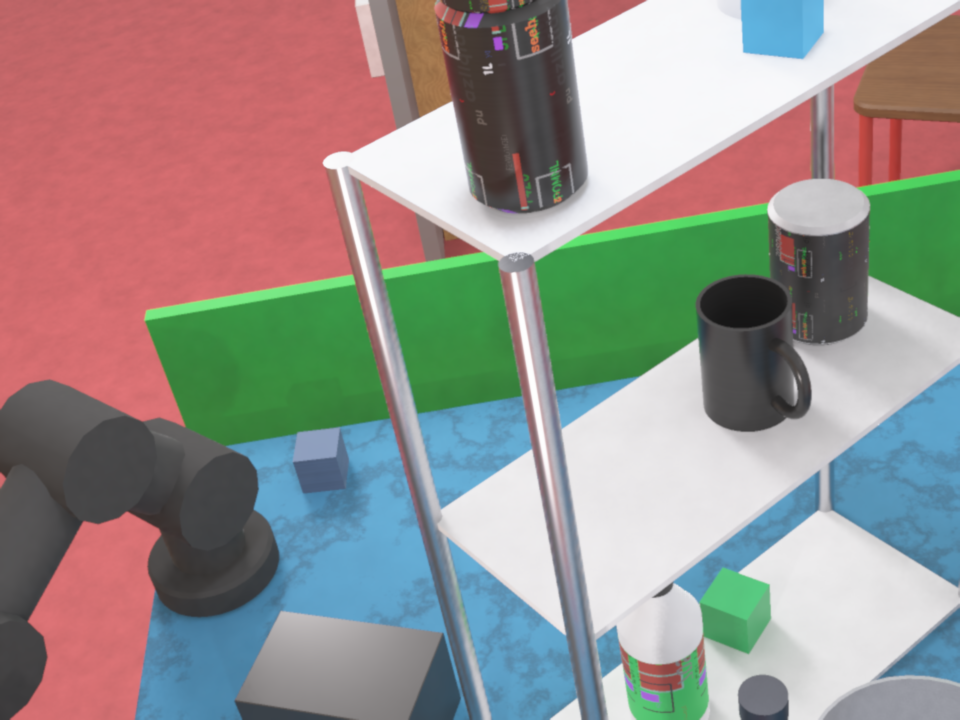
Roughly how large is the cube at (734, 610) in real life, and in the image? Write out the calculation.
Real span ≈ 6.2 cm
Edge pixels: (722, 643), (747, 577)
Span in pixels = √((747 − 722)² + (643 − 577)²) = 71 px
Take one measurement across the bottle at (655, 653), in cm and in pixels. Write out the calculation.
Real span ≈ 6.7 cm
Edge pixels: (621, 657), (704, 649)
Span in pixels = √((704 − 621)² + (657 − 649)²) = 83 px
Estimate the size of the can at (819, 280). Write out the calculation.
Real span ≈ 12.6 cm
Edge pixels: (819, 179), (819, 344)
Span in pixels = 344 − 179 = 165 px
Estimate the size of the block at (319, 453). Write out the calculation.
Real span ≈ 6.5 cm
Edge pixels: (317, 430), (324, 490)
Span in pixels = √((324 − 317)² + (490 − 430)²) = 60 px
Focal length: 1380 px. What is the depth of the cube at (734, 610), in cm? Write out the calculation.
Distance from the camera = focal length × real span / span in pixels = 1380 × 6.2 / 71 = 120.5 cm
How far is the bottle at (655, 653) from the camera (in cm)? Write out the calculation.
Distance from the camera = focal length × real span / span in pixels = 1380 × 6.7 / 83 = 111.4 cm
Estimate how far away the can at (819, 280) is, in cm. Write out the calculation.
Distance from the camera = focal length × real span / span in pixels = 1380 × 12.6 / 165 = 105.4 cm
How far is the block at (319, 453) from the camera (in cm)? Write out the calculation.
Distance from the camera = focal length × real span / span in pixels = 1380 × 6.5 / 60 = 149.5 cm
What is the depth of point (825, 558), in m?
1.29
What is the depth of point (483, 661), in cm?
127.0
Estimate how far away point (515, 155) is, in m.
0.70
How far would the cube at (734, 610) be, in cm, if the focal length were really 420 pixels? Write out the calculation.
Distance from the camera = focal length × real span / span in pixels = 420 × 6.2 / 71 = 36.7 cm
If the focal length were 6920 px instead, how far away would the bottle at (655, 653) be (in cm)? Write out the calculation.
Distance from the camera = focal length × real span / span in pixels = 6920 × 6.7 / 83 = 558.6 cm
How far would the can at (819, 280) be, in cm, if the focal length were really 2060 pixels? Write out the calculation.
Distance from the camera = focal length × real span / span in pixels = 2060 × 12.6 / 165 = 157.3 cm
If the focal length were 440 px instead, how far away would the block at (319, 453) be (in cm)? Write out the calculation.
Distance from the camera = focal length × real span / span in pixels = 440 × 6.5 / 60 = 47.7 cm
